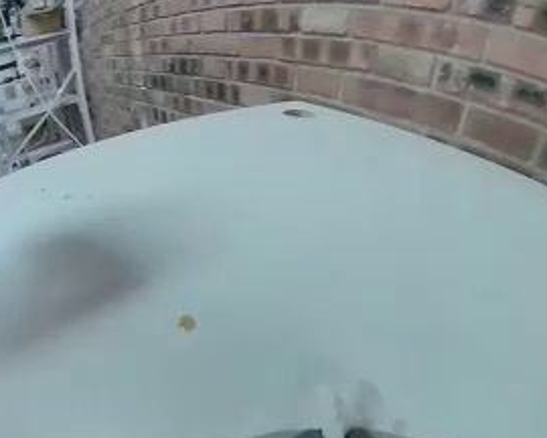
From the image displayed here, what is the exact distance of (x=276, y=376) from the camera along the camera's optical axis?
125mm

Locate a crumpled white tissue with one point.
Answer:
(343, 412)

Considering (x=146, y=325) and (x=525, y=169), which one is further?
(x=525, y=169)

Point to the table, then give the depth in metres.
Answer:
[493,274], 0.180 metres

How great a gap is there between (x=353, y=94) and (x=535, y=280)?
478mm

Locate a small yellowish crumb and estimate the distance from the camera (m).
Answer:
[187,321], 0.154 m

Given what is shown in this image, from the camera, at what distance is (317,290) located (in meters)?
0.171

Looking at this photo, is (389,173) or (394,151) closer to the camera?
(389,173)

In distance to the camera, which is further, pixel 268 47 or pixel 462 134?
pixel 268 47

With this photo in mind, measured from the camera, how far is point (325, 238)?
0.217 metres

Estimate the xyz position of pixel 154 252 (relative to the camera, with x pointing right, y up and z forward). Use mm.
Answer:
(-80, -21, 205)

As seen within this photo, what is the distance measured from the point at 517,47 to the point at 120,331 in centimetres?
54.1

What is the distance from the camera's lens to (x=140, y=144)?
403mm

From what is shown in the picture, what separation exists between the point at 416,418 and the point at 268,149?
1.087 feet

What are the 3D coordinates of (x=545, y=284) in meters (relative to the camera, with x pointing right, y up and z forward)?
(0.201, -0.041, 0.169)

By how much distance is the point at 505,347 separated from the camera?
5.01 inches

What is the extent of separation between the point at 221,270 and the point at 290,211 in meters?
0.085

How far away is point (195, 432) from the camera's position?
103 mm

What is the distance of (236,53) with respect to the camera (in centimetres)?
75.8

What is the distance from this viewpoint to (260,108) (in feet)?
1.908
